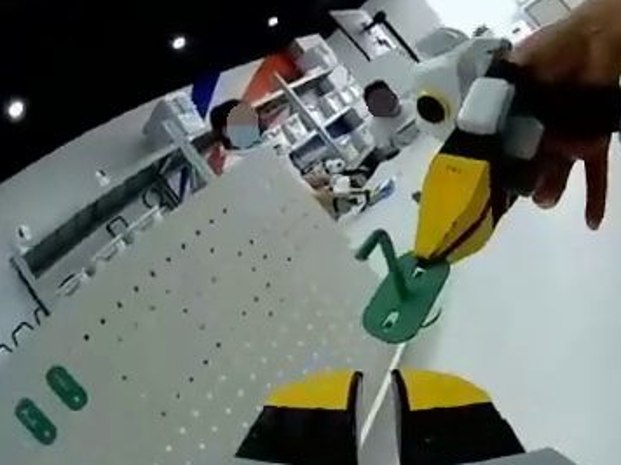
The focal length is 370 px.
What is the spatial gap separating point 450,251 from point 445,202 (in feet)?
0.069

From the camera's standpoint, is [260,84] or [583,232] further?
[260,84]

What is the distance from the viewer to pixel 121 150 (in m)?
2.931

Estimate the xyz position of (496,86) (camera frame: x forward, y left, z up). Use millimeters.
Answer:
(155, -90, 72)

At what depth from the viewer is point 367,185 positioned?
1.948m

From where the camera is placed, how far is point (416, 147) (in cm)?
180.5

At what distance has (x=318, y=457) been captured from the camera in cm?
6.7

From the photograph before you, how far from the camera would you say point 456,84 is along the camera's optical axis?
210 millimetres

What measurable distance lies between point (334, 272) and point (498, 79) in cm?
39.4

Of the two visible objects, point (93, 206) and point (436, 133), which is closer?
point (436, 133)

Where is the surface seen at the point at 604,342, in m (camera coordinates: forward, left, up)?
(0.265, -0.279, -0.118)

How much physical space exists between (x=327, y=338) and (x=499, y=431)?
0.421 meters

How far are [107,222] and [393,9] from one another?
509.1 cm

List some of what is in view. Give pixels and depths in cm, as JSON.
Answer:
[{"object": "green hook assembly", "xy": [402, 295], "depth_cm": 14.0}, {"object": "white pegboard", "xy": [152, 363], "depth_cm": 33.1}]

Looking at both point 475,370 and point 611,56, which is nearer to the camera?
point 611,56

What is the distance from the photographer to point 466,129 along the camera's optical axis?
0.159 m

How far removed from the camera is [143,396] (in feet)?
1.022

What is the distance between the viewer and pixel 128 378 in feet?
1.013
